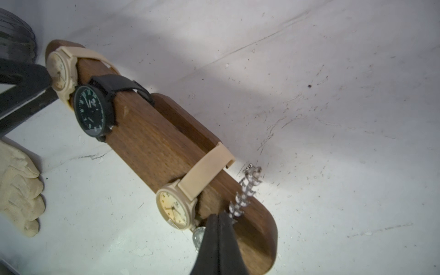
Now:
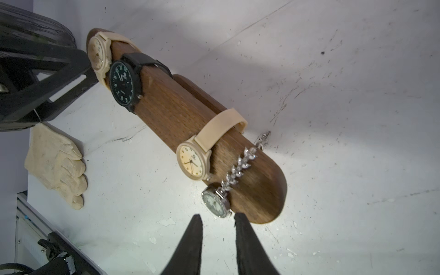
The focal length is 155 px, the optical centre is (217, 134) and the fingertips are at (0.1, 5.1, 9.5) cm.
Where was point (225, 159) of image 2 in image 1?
[212, 207]
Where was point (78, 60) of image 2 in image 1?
[34, 77]
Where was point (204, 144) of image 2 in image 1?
[189, 192]
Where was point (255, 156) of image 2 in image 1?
[246, 204]
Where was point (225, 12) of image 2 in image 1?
[213, 31]
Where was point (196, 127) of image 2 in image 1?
[180, 169]
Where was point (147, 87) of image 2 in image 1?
[121, 117]
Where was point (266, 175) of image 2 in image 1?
[258, 229]
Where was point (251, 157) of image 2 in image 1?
[242, 204]
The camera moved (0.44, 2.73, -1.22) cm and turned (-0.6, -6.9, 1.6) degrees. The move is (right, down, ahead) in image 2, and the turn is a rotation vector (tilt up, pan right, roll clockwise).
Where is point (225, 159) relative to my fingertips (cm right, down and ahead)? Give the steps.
Same point in image 1: (212, 207)
Lens distortion: small
With the camera's turn undone = (212, 207) rotated by (0.6, 6.9, -1.6) degrees = (233, 205)
Parallax in y = 205 − 159 = 46 px
Pixels from centre = 205 − 134 = 71 px
Depth = (focal length × move down − pixels from centre × move ahead) ÷ parallax = (155 × 2.73 − 71 × (-1.22)) ÷ 46 = (423.15 − (-86.62)) ÷ 46 = 509.77 ÷ 46 = 11.1 cm
Right of the camera = (x − centre x) × depth ÷ focal length = (225 − 217) × 11.1 ÷ 155 = 0.6 cm
Down from the camera = (y − centre y) × depth ÷ focal length = (159 − 134) × 11.1 ÷ 155 = 1.8 cm
From the fingertips = (right, down, depth) − fingertips = (0.6, 1.8, 11.1) − (0.1, 5.1, 9.5) = (0.5, -3.3, 1.6) cm
Between the fingers? no
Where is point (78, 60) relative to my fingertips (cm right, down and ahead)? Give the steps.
Same point in image 1: (34, 77)
Lens distortion: small
With the camera's turn undone = (34, 77) rotated by (0.6, 6.9, -1.6) degrees = (71, 86)
Parallax in y = 86 − 60 = 26 px
Pixels from centre = 86 − 134 = -48 px
Depth = (focal length × move down − pixels from centre × move ahead) ÷ parallax = (155 × 2.73 − (-48) × (-1.22)) ÷ 26 = (423.15 − 58.56) ÷ 26 = 364.59 ÷ 26 = 14.0 cm
Right of the camera ≈ -12.6 cm
Down from the camera ≈ -6.3 cm
From the fingertips = (right, down, depth) − fingertips = (-12.6, -6.3, 14.0) − (0.1, 5.1, 9.5) = (-12.7, -11.4, 4.5) cm
Between the fingers? no
